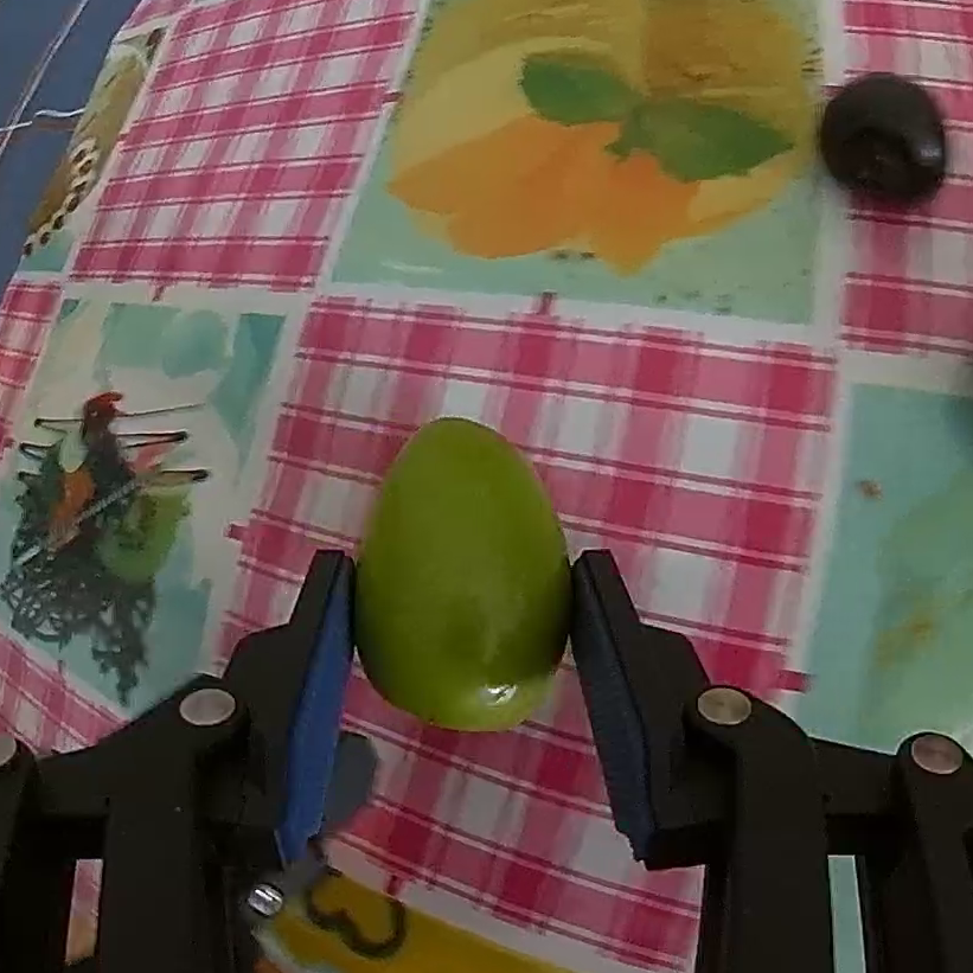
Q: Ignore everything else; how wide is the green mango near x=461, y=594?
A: 34 millimeters
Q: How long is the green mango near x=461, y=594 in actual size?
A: 51 millimeters
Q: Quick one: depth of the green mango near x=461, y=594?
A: 105 millimeters
